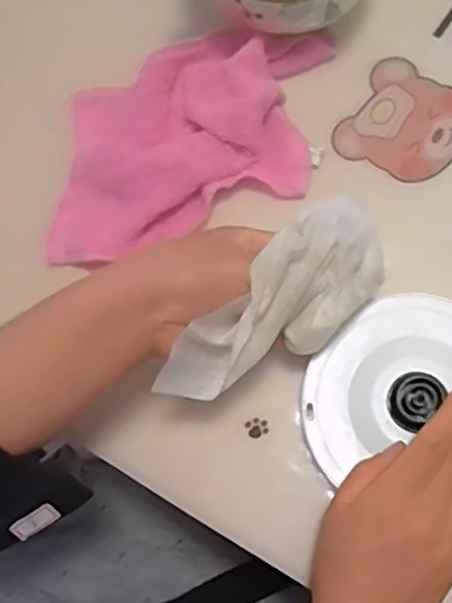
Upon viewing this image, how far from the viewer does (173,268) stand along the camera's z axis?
0.348 meters

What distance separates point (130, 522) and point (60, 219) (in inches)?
9.19

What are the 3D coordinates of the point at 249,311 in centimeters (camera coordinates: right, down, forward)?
(1.4, 0.6, 35.3)

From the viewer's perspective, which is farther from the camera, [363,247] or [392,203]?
[392,203]

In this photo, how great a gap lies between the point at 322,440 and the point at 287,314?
84 millimetres

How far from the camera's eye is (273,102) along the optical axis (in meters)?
0.450

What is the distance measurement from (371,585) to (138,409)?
17.6cm

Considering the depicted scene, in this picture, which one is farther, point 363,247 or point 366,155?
point 366,155

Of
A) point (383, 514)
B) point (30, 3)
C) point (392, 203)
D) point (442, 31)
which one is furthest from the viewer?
point (30, 3)

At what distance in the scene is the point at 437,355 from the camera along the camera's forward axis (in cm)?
39.1

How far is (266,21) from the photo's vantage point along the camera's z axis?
17.42 inches

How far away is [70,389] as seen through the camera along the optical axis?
335 millimetres

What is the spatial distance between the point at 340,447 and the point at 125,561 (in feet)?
0.698

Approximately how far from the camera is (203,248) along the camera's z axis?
361 millimetres

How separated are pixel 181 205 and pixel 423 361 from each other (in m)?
0.193

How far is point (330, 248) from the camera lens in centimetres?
35.6

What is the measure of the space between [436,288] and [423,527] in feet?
0.497

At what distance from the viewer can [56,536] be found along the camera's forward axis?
19.98 inches

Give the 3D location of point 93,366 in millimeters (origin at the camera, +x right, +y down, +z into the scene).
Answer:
(-65, 33, 336)

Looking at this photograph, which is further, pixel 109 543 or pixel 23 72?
pixel 23 72

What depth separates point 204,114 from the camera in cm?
45.9

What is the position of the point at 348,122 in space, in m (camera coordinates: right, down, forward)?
(0.090, -0.128, 0.468)

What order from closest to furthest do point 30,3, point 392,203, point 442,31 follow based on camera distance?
point 392,203, point 442,31, point 30,3
